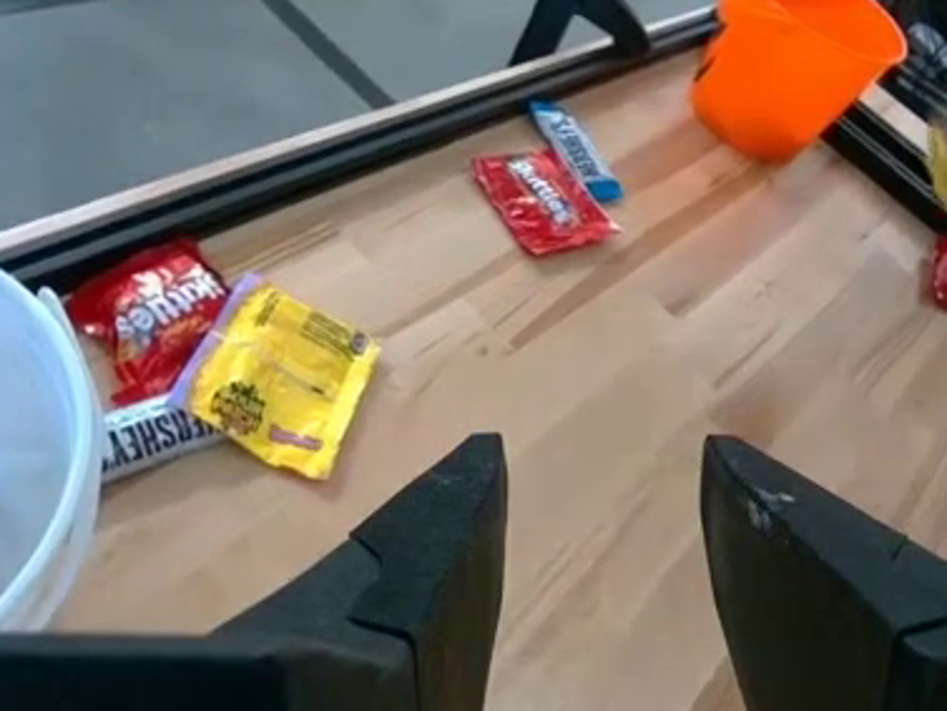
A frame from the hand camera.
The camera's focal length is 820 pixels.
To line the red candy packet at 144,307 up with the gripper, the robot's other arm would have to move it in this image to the right.
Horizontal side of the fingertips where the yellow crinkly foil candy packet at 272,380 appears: left
